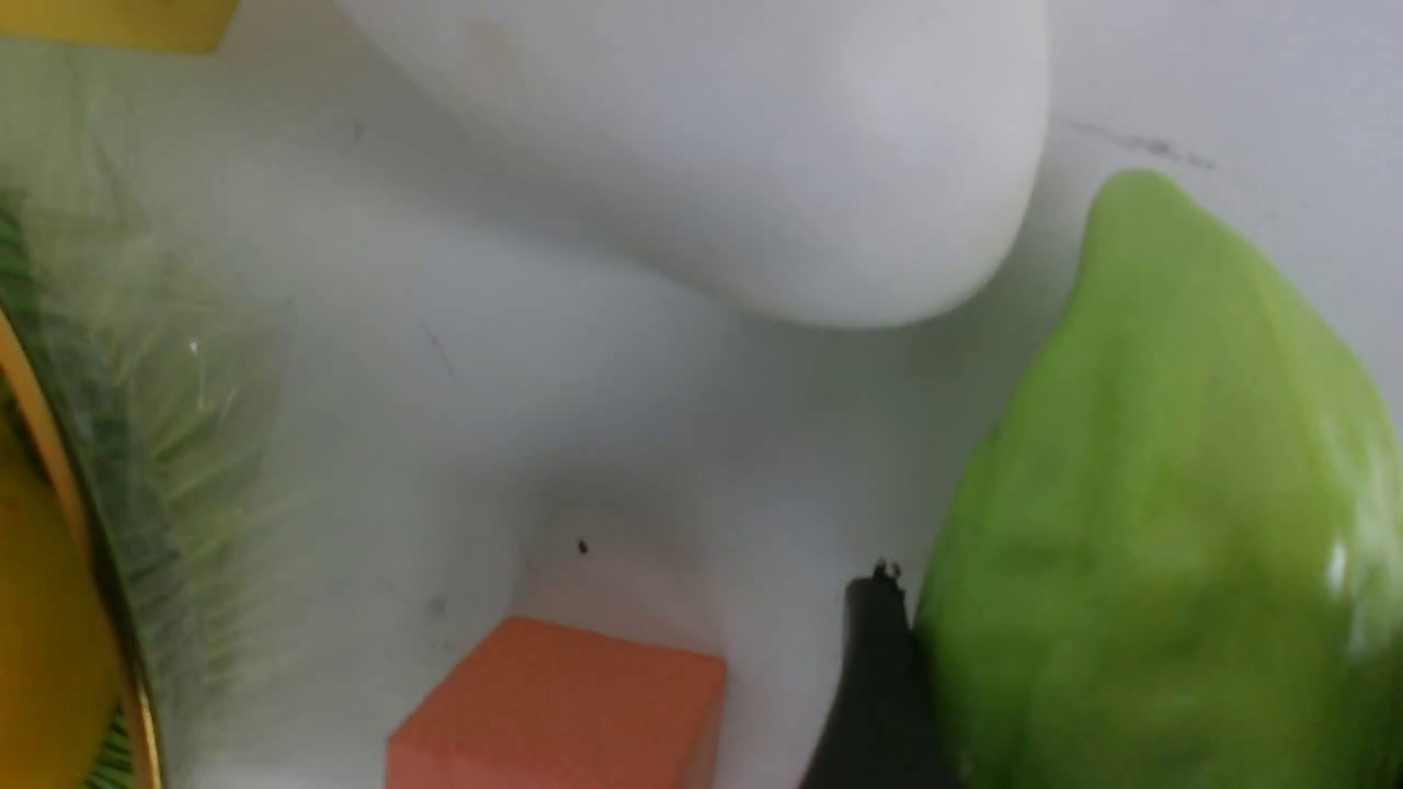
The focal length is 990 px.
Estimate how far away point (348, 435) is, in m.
0.147
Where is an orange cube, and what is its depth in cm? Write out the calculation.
Position in the image: (572, 708)
Edge pixels: (423, 703), (721, 703)
Size in pixels = 721 - 423 = 298 px
True size ≈ 3.9 cm
Depth = focal length · true size / size in pixels = 990 · 3.9 / 298 = 13.0 cm
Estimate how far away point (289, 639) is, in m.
0.158
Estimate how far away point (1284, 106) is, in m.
0.109
